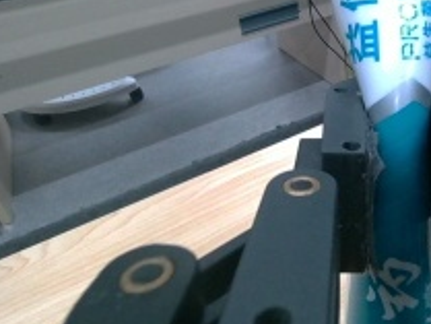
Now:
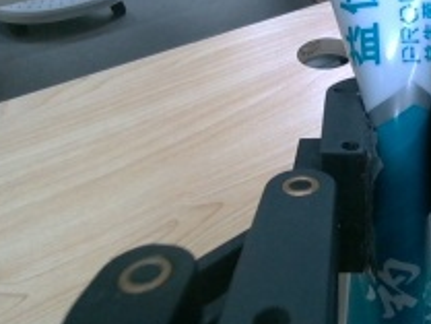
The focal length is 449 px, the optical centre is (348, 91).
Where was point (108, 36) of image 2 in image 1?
[126, 121]
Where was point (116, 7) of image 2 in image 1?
[134, 93]
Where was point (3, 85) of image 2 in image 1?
[26, 176]
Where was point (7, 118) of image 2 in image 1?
[48, 258]
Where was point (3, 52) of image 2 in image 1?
[27, 142]
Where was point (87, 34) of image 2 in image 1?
[107, 120]
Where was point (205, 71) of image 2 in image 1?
[220, 202]
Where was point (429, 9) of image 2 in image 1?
moved
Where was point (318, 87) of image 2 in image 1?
hidden
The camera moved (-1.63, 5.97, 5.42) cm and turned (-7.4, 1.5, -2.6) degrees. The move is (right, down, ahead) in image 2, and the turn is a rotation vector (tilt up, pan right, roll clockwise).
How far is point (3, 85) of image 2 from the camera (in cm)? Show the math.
Match in image 1: (26, 176)
Lens distortion: too large to triangulate
Estimated depth ≈ 137.0 cm
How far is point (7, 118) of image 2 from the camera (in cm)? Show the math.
Match in image 1: (48, 258)
Lens distortion: too large to triangulate
Estimated depth ≈ 32.4 cm
